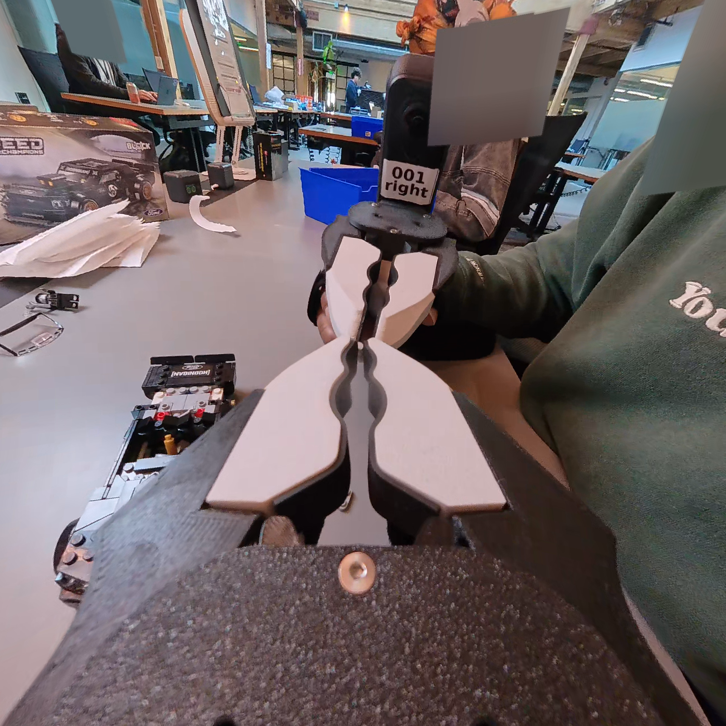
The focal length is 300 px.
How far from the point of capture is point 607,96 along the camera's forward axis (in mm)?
4913

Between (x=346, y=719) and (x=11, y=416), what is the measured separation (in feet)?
1.060

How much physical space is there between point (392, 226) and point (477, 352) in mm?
196

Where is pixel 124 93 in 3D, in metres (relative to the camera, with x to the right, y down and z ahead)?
(-2.004, -2.265, 2.565)

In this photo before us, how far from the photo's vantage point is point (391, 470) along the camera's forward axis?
7.0 cm

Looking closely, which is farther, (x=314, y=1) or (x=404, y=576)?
(x=314, y=1)

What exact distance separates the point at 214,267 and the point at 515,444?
0.490 meters

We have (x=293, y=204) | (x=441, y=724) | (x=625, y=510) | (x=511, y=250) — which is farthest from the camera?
(x=293, y=204)

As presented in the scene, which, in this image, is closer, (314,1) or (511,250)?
(511,250)

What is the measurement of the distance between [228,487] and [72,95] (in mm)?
3837

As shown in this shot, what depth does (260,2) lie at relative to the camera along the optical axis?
16.176 feet

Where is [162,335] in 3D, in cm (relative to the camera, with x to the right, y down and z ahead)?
(-21.1, -2.9, 32.1)

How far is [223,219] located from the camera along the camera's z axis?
0.642 m

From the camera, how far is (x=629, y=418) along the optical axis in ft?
0.663

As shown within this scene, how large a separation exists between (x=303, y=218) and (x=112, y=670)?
79.9 centimetres

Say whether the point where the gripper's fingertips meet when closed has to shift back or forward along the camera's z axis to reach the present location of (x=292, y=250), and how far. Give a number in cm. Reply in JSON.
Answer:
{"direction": "forward", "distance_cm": 40.5}

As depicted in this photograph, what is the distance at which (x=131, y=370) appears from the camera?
27.7cm

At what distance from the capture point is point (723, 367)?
16.5 cm

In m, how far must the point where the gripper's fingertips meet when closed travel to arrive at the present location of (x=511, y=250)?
0.335

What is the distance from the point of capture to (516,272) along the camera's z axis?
0.359m

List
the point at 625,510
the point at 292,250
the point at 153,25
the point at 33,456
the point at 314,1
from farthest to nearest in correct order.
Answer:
the point at 314,1
the point at 153,25
the point at 292,250
the point at 33,456
the point at 625,510

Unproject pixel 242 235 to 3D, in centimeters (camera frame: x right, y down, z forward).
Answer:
(-22.8, -24.2, 57.7)

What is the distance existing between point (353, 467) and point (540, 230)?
361.7 centimetres

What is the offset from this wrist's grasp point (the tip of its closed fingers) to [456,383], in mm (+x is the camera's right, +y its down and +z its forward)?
(98, 31, 172)

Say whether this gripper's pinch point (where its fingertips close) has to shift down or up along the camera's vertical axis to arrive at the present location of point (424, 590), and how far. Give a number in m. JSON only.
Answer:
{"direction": "down", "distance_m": 0.045}

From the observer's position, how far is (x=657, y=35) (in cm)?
441.8
